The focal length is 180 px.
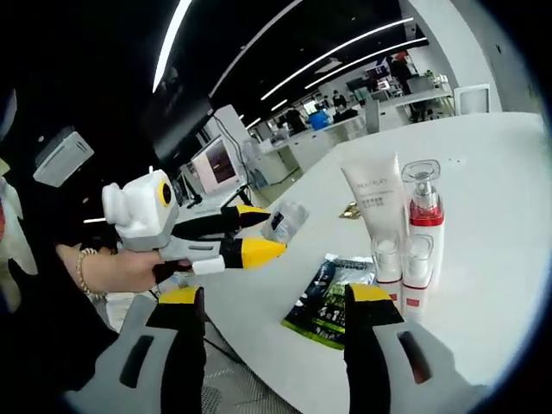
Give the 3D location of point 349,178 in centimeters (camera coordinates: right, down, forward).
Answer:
(7.6, -3.0, 17.0)

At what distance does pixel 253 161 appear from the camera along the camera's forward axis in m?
3.986

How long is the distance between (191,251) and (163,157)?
37.44 inches

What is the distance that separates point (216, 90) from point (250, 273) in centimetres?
444.4

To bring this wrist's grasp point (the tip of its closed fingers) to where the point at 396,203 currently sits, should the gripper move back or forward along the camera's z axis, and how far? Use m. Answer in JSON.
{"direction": "forward", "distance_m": 0.019}

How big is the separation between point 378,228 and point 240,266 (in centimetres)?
15.1

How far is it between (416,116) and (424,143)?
2714 mm

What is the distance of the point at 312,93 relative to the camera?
4.870 meters

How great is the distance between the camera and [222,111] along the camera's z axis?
13.910 feet

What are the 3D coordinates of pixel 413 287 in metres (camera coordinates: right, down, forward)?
(0.126, 0.072, 0.116)

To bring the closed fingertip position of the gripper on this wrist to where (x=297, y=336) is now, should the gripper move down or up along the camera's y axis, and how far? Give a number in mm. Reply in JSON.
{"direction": "down", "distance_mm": 133}

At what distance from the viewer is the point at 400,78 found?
220.2cm

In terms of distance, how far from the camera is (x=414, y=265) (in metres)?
0.109

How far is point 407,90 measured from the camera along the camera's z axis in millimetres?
2165

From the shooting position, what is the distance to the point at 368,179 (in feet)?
0.514

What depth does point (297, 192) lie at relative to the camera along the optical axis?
2.412 ft

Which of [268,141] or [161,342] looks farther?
[268,141]

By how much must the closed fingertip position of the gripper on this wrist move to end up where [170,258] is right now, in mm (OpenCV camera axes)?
(-116, -4, 33)

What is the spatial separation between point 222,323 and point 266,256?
0.245m

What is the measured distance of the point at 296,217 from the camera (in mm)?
208

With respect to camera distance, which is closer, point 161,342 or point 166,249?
point 161,342

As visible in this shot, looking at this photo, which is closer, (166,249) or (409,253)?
(409,253)

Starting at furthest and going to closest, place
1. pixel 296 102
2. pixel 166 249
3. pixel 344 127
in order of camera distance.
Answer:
pixel 296 102 > pixel 344 127 > pixel 166 249

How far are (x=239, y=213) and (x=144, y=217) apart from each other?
0.121 m

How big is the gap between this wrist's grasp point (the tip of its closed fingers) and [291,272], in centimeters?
24.2

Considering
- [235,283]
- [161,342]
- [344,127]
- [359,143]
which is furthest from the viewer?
[344,127]

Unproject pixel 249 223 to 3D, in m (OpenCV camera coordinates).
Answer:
(-0.032, 0.022, 0.245)
